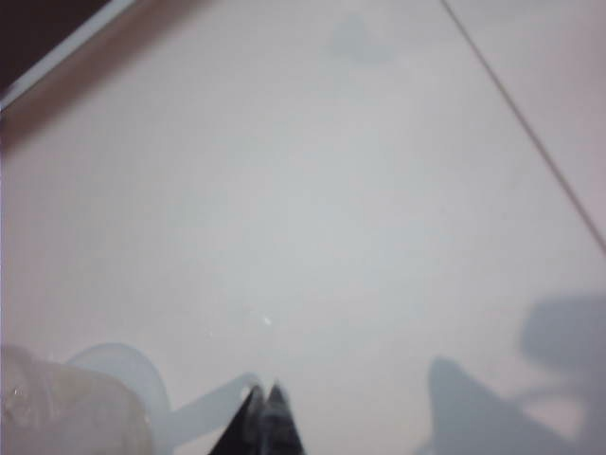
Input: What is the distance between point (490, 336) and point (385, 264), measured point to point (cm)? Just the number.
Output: 6.2
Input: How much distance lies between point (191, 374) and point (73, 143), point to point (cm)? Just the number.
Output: 31.8
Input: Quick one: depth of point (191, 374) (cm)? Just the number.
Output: 26.4
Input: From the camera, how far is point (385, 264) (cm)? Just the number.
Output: 23.3
